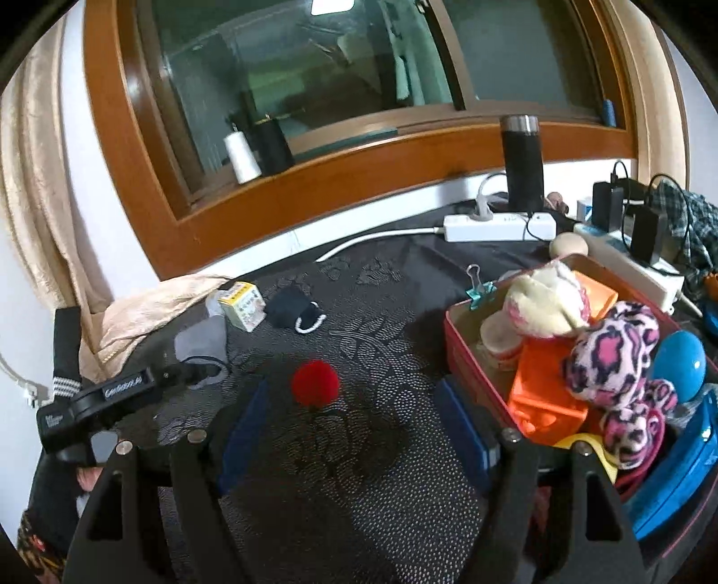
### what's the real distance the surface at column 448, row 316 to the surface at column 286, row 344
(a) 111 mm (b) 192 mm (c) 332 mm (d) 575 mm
b

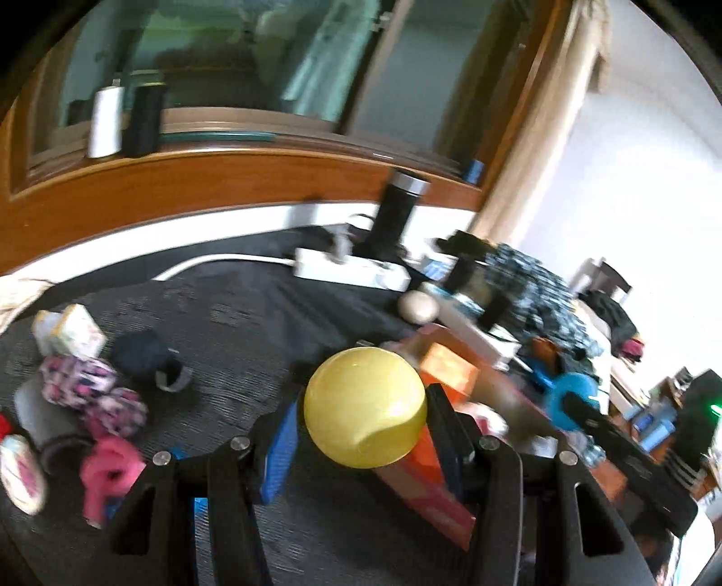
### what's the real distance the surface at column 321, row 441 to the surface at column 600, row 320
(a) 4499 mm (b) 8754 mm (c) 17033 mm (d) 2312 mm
d

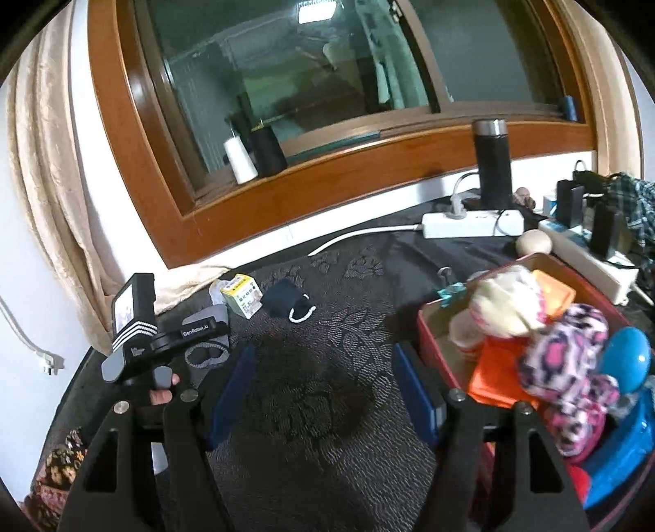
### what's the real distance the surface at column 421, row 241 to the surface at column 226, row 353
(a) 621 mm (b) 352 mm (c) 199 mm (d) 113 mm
b

